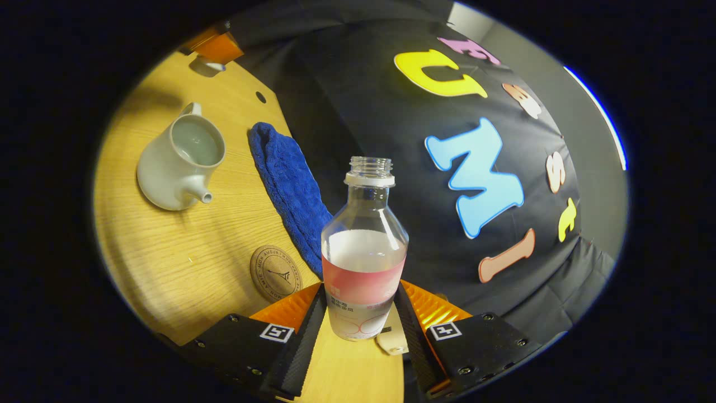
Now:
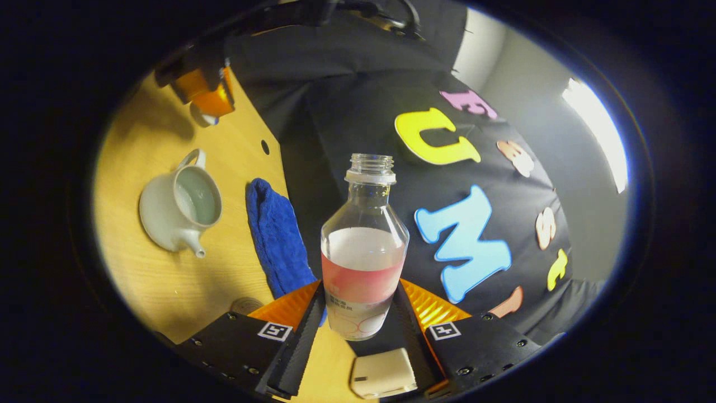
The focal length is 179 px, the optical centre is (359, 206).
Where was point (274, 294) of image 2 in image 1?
[292, 237]
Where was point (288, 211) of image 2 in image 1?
[295, 149]
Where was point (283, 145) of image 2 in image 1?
[279, 94]
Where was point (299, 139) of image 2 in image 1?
[294, 83]
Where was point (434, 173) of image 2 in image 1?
[440, 103]
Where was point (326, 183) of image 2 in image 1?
[329, 117]
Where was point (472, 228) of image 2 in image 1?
[484, 158]
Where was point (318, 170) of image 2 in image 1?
[319, 108]
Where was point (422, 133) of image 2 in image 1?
[424, 69]
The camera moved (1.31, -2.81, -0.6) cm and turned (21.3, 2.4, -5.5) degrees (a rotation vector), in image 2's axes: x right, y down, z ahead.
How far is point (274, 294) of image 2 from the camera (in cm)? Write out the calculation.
In image 1: (292, 237)
Lens distortion: too large to triangulate
Depth by eye ≈ 22.2 cm
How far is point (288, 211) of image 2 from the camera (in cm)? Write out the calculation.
In image 1: (295, 149)
Lens distortion: too large to triangulate
Depth by eye ≈ 42.1 cm
